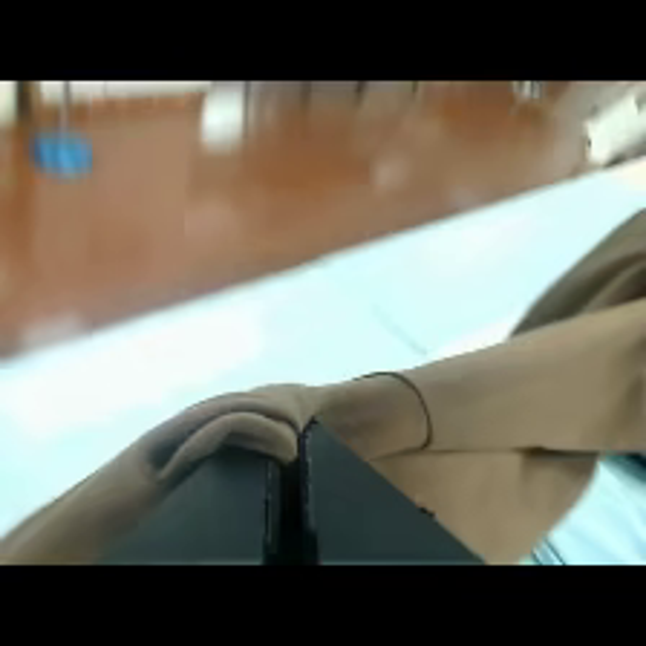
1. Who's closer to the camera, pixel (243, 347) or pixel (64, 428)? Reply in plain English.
Looks like pixel (64, 428).
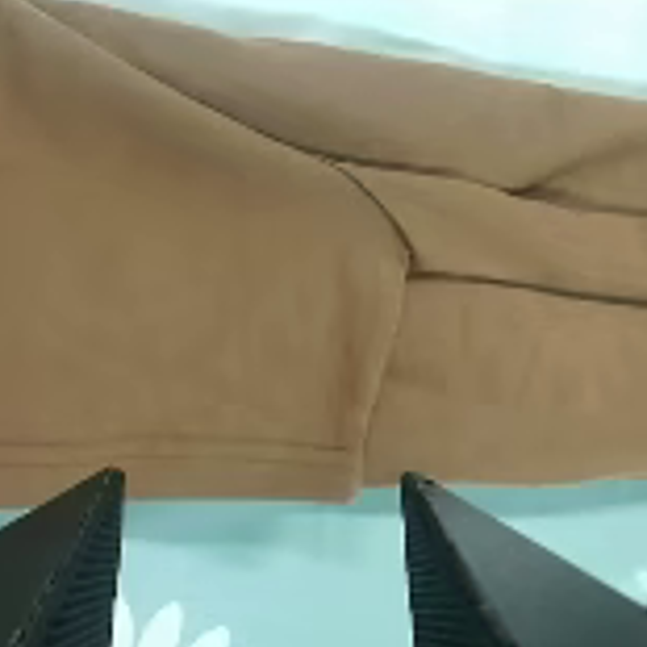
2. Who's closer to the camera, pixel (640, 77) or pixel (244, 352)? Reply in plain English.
Looks like pixel (244, 352).
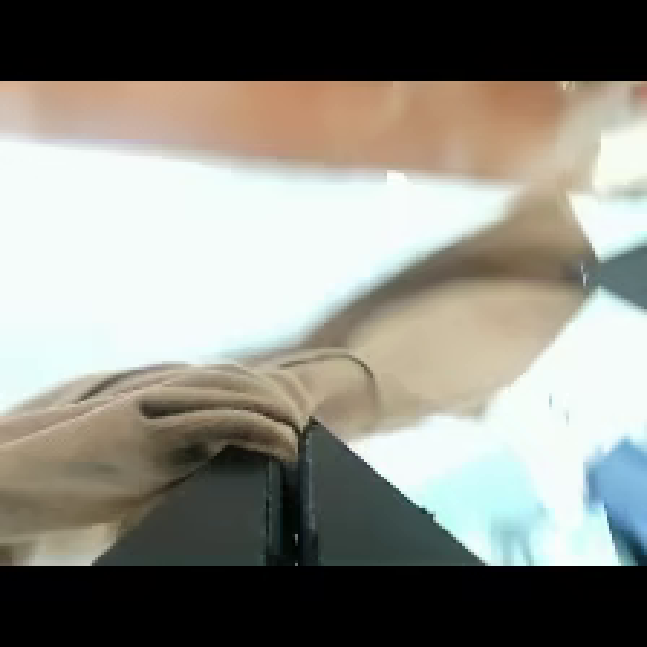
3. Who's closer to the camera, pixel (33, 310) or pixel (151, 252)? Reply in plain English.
Looks like pixel (33, 310).
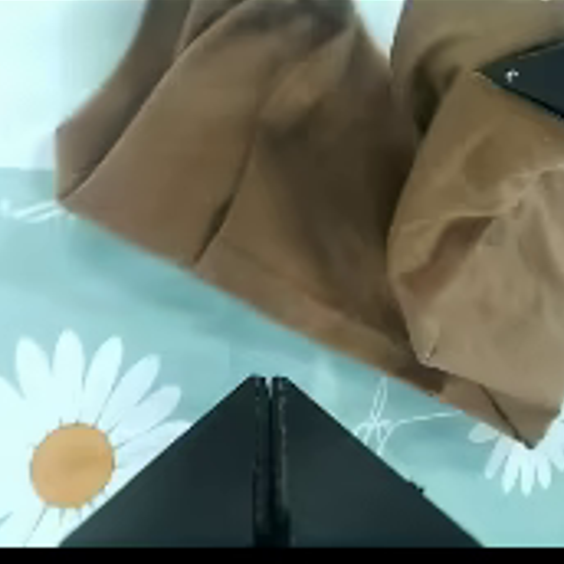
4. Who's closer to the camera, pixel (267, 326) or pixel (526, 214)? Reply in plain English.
Looks like pixel (267, 326).
